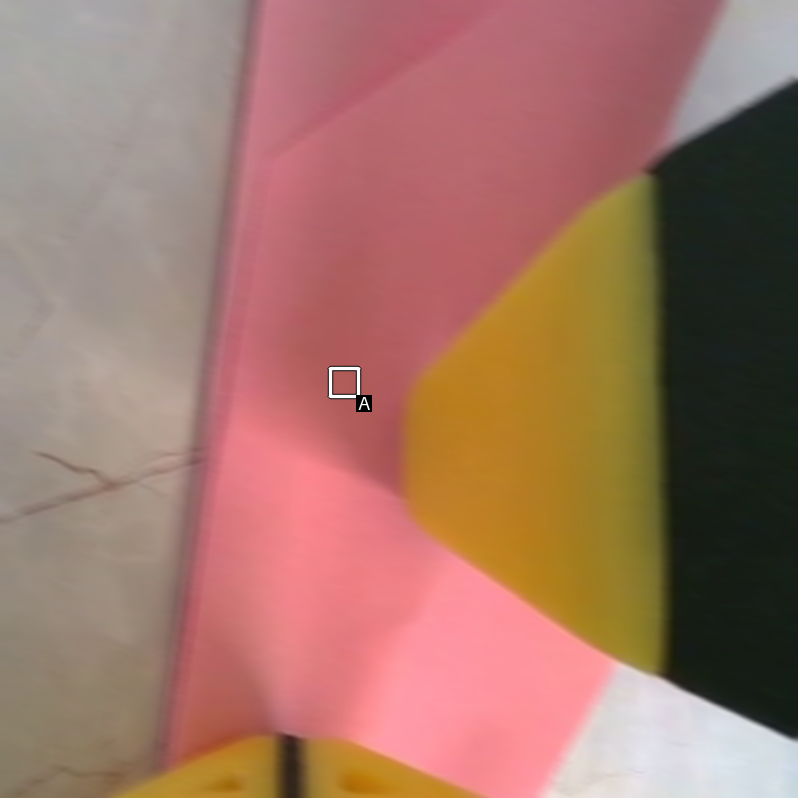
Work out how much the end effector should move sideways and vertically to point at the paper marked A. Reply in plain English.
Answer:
Aiming the tool tip at the paper marked A without moving forward requires 0.6 centimetres to the right and 3.8 centimetres up.
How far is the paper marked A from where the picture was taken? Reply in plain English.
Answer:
The camera's distance to the paper marked A comes out to 9.9 centimetres.
